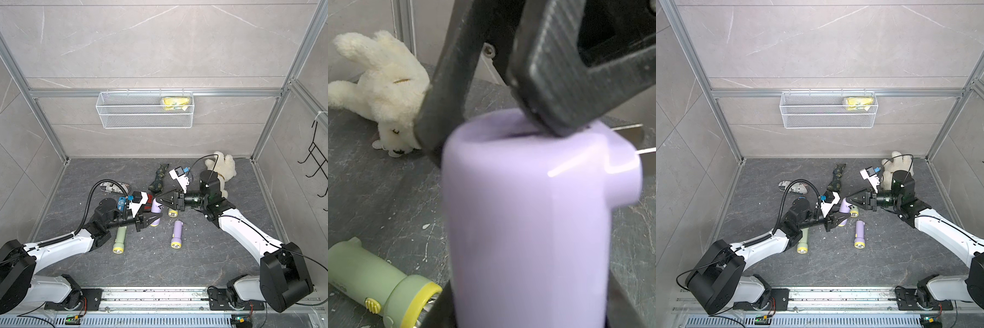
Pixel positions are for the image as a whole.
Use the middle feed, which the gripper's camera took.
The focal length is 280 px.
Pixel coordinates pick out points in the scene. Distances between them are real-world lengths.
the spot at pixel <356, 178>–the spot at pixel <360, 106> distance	4 inches
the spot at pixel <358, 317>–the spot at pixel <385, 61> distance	13 inches
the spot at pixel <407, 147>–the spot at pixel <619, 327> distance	16 inches
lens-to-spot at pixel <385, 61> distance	18 inches
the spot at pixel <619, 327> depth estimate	3 inches
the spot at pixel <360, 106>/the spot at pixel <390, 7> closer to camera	The spot at pixel <360, 106>
